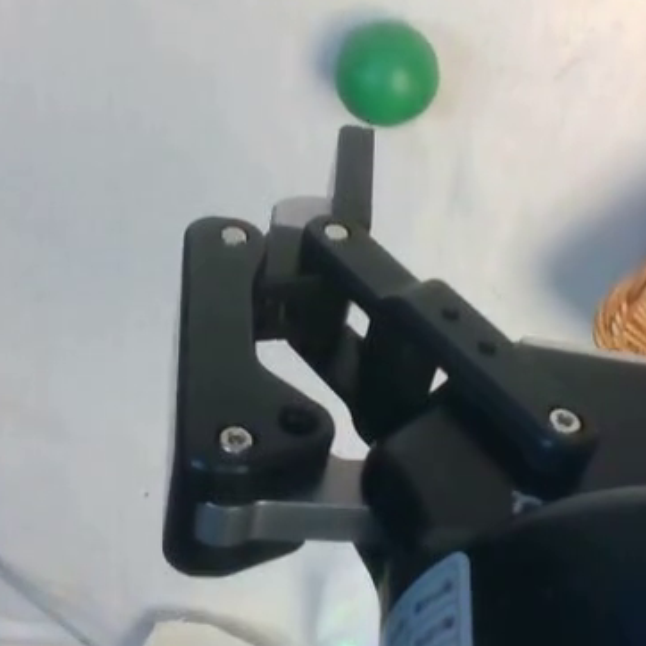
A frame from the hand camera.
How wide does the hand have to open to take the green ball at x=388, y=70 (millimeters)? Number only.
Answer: 44
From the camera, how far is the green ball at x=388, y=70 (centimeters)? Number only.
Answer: 44.6
